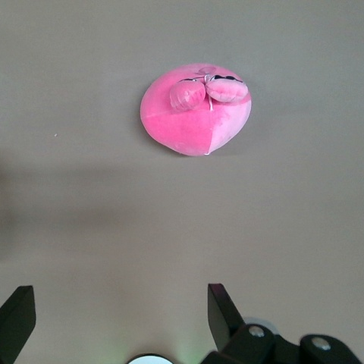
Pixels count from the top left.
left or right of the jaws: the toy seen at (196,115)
Confirmed: right.
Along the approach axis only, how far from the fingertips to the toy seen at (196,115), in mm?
Looks like 293 millimeters.
